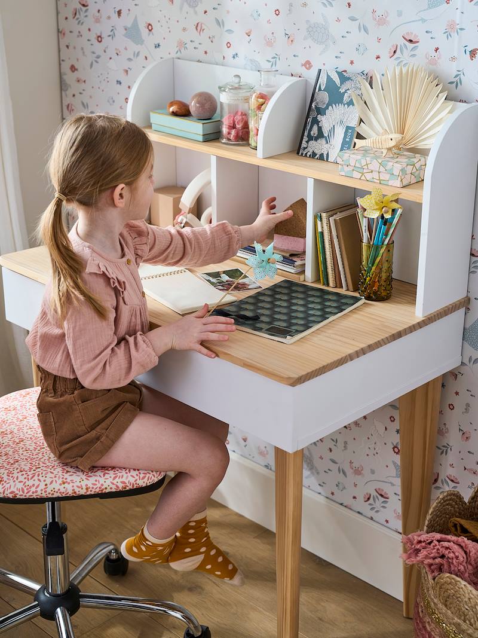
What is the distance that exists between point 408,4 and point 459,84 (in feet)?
0.66

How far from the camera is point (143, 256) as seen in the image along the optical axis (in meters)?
1.78

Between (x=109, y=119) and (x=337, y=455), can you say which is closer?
(x=109, y=119)

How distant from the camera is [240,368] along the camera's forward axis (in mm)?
1492

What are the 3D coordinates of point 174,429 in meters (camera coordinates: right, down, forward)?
(-0.13, 0.22, 1.62)

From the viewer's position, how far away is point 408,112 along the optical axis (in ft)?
5.48

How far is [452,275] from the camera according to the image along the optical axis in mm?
1672

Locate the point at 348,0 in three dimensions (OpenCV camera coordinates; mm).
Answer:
(240, -699, 1746)

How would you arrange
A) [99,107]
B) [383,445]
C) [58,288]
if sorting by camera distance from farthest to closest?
[99,107] > [383,445] > [58,288]

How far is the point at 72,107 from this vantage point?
2.57m

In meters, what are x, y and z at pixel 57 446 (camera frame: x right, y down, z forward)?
(-0.36, 0.25, 1.57)

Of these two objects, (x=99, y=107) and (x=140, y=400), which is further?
(x=99, y=107)

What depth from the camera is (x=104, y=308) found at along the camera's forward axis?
1.51 metres

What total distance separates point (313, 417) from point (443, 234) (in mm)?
460

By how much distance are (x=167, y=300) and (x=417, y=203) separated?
1.94 ft

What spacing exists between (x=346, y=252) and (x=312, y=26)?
0.54m

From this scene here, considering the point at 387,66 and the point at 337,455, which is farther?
the point at 337,455

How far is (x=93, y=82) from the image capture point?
246 cm

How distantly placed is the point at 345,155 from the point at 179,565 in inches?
38.0

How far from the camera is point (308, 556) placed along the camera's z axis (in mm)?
2223

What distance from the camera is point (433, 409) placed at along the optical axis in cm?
182

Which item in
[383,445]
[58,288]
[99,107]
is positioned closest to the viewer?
[58,288]

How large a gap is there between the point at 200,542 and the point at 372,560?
55cm
